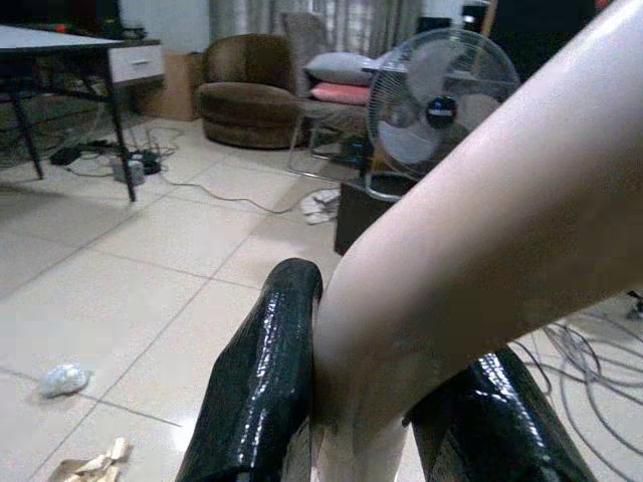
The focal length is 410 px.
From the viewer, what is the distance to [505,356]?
66mm

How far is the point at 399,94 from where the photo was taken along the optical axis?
1.209 m

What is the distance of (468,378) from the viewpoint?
0.063 m

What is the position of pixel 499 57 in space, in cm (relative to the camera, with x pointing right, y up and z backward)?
(48.5, 48.4, -110.5)

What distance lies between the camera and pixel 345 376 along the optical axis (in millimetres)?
64

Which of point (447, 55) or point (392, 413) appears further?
point (447, 55)

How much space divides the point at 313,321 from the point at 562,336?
4.416 feet

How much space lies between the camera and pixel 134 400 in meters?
0.921

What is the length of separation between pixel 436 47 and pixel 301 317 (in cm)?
124.6

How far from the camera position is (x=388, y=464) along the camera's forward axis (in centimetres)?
9.1

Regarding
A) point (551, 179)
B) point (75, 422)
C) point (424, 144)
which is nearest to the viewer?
point (551, 179)

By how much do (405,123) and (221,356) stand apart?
1239mm

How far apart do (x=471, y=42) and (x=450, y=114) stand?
0.638 ft

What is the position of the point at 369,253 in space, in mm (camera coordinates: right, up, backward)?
(7, -3, -61)

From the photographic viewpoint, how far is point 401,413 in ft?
0.229

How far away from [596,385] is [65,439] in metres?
1.238

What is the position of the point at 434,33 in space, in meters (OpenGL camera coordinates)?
(0.317, 0.565, -1.137)

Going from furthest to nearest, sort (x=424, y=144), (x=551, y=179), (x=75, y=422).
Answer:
(x=424, y=144) → (x=75, y=422) → (x=551, y=179)

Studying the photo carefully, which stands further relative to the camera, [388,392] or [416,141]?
[416,141]

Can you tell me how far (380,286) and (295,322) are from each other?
1.6 centimetres

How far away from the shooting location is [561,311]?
0.209 ft

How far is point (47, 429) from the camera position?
85.4 centimetres

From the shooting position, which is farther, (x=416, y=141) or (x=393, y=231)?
(x=416, y=141)
